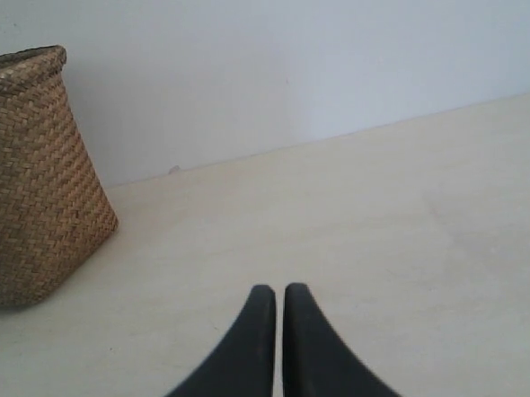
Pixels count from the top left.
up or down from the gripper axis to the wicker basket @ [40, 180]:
down
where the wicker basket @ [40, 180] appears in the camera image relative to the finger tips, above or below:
above
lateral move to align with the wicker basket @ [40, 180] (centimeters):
left by 25
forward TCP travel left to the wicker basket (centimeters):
35
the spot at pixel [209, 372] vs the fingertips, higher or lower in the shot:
lower
